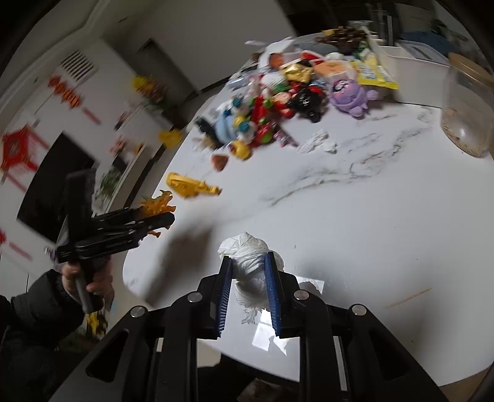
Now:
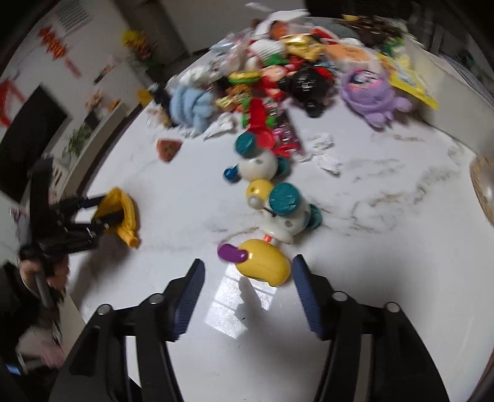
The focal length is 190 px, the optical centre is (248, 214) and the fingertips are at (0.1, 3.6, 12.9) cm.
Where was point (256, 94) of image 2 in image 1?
[273, 115]
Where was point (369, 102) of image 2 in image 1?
[348, 101]
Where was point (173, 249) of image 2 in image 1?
[238, 219]
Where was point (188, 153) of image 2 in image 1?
[236, 162]
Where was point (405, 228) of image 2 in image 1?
[389, 170]
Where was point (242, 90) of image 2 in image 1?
[264, 114]
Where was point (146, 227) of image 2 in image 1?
[216, 212]
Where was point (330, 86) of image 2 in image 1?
[322, 97]
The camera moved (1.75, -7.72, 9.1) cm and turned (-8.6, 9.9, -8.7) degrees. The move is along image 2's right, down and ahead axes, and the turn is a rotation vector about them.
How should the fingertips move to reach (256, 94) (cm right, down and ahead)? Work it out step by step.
Match in image 1: (273, 115)
Lens distortion: too large to triangulate
Depth ≈ 25.2 cm
Right of the camera ≈ 1.2 cm
Down from the camera ≈ -18.6 cm
Offset = (right, down, depth) - fingertips = (1.2, -18.6, 25.2) - (0.1, 3.6, 12.9) = (1.1, -22.2, 12.3) cm
If I closed now, would that point be between the fingertips? no
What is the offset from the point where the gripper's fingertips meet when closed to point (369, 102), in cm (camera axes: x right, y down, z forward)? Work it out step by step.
Match in image 1: (348, 101)
Lens distortion: too large to triangulate
Depth ≈ 16.2 cm
Right of the camera ≈ 14.2 cm
Down from the camera ≈ -13.2 cm
Offset = (right, down, depth) - fingertips = (14.2, -13.2, 16.2) - (0.1, 3.6, 12.9) = (14.1, -16.8, 3.3) cm
If I closed now, would that point be between the fingertips? no
